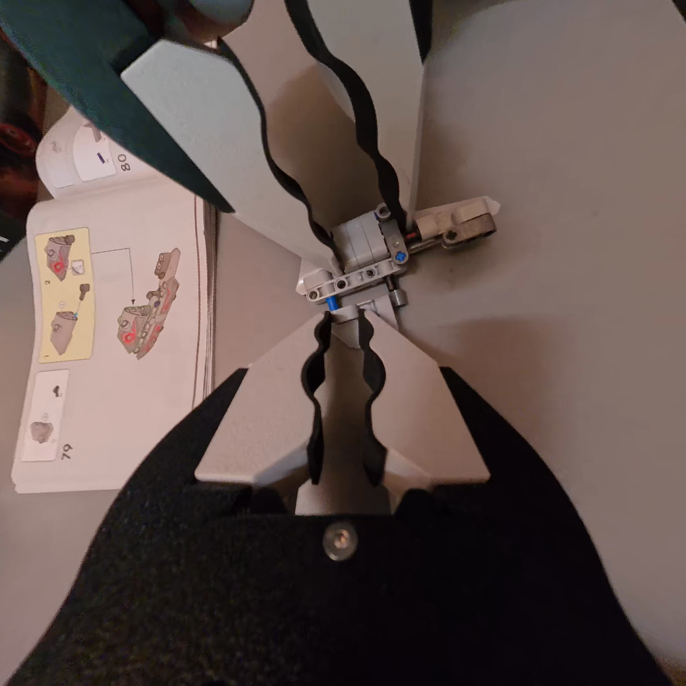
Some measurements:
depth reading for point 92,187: 0.203 m
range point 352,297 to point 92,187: 0.206 m
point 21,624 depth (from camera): 0.154 m
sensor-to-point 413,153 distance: 0.107 m
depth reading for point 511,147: 0.162 m
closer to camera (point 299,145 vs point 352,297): point 352,297
